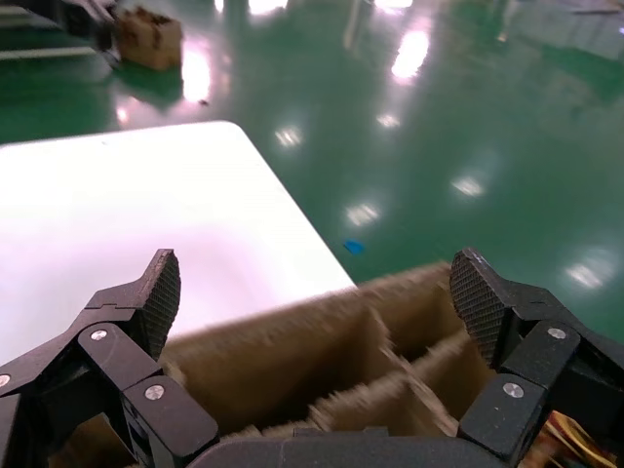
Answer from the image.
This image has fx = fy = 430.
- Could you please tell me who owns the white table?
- I'm sorry, but the photo can't show who owns the table.
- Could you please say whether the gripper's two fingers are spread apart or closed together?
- The two fingers are spread wide apart.
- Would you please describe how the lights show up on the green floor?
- They appear as bright, blurry white reflections scattered across the shiny floor.
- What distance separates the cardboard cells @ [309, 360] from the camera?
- About 0.404 m.
